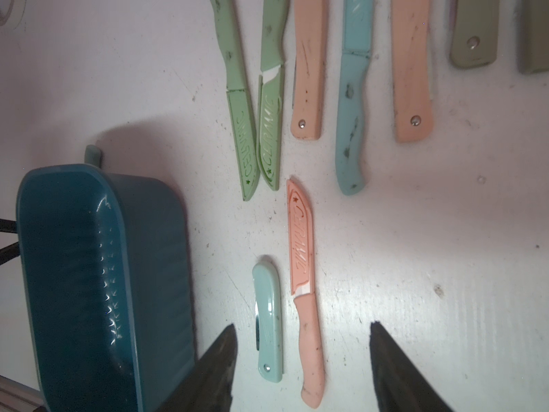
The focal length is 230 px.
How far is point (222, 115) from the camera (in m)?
0.208
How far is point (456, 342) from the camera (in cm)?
15.5
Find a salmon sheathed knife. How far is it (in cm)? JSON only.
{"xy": [303, 249], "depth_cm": 18.5}
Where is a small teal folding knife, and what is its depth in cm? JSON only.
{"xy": [269, 321], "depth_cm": 19.8}
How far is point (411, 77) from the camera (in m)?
0.144
